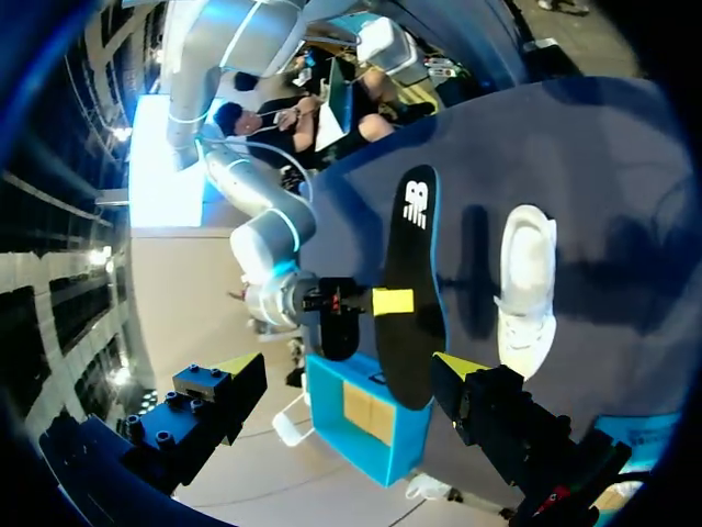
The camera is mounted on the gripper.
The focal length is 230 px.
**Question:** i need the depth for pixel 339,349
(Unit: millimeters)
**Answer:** 294 millimeters

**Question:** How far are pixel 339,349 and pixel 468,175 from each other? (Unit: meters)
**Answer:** 0.413 meters

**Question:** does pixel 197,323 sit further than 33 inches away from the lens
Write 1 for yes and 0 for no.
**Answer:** 1

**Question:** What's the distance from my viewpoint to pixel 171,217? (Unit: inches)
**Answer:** 56.0 inches

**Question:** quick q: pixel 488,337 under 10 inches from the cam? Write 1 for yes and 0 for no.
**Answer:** 0

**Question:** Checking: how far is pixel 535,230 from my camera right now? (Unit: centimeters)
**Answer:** 25.1 centimeters

